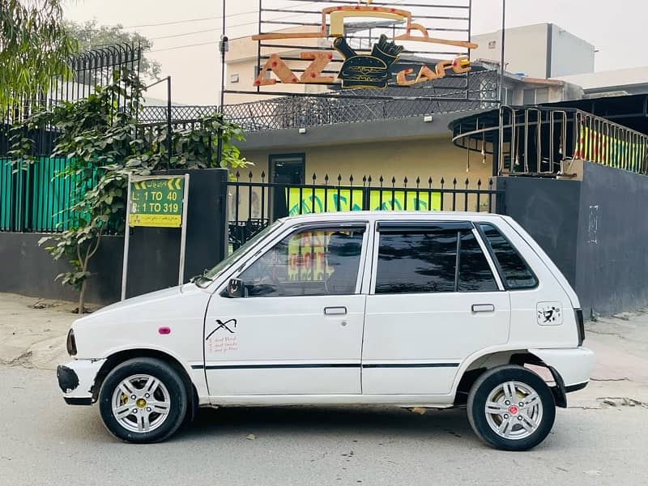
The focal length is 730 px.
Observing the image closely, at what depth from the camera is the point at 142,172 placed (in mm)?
10023

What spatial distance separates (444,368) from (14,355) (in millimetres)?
5528

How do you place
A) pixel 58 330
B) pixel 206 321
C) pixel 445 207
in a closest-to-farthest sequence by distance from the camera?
pixel 206 321 < pixel 58 330 < pixel 445 207

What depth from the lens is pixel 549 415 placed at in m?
5.38

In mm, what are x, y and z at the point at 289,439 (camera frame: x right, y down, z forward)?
(-268, 1530, 5691)

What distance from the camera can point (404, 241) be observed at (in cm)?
564

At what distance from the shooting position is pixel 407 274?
5.55 meters

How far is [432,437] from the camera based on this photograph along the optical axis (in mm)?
5820

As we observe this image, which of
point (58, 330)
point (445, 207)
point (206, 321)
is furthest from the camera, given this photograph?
point (445, 207)

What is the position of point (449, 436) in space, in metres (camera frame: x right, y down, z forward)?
(1.00, 1.55, 5.84)

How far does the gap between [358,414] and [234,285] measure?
1.89m

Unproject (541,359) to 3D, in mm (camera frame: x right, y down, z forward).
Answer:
(1610, 860, 5410)

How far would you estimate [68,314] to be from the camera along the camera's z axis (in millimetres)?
10648

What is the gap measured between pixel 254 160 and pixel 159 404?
16942 mm

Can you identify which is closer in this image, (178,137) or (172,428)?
(172,428)

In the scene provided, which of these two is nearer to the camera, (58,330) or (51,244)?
(58,330)

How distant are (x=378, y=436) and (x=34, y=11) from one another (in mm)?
7995

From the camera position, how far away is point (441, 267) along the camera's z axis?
5.57m

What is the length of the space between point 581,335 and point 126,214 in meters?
6.47

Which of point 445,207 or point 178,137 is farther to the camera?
point 445,207

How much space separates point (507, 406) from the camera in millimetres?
5438

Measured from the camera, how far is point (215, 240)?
9.41 meters

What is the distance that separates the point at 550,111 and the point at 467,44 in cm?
556
